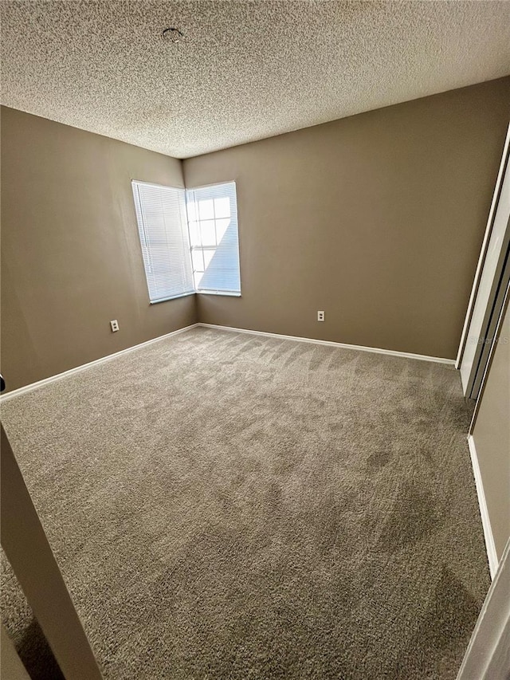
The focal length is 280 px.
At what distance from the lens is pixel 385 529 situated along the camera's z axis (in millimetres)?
1284

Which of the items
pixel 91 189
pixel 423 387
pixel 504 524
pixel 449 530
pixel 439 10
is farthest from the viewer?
pixel 91 189

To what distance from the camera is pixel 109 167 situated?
3088 mm

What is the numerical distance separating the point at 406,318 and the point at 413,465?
69.7 inches

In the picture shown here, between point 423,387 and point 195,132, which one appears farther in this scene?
point 195,132

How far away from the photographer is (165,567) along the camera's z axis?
1.17m

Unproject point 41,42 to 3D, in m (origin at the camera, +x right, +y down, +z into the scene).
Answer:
(-1.21, -1.68, 1.61)

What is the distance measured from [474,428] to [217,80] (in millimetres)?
2942

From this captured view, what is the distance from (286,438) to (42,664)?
1454mm

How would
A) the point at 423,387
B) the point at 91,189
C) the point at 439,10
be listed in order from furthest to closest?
the point at 91,189 > the point at 423,387 > the point at 439,10

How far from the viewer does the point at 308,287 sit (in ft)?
11.3

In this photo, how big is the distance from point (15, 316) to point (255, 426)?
2.35 m

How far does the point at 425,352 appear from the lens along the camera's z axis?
2.96 meters

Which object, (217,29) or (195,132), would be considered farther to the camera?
(195,132)

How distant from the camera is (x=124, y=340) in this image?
11.6 feet

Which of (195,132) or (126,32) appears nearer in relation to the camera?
(126,32)

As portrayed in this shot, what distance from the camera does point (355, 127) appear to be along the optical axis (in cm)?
275

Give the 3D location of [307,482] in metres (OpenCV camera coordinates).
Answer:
(0.29, 0.78, 1.55)

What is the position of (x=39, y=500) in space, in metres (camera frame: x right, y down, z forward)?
(-1.14, 0.85, 1.50)

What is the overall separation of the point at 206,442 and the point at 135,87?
2.62m

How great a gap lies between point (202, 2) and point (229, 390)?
2413mm

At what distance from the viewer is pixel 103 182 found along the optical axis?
3059 millimetres

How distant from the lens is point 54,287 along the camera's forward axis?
278 centimetres
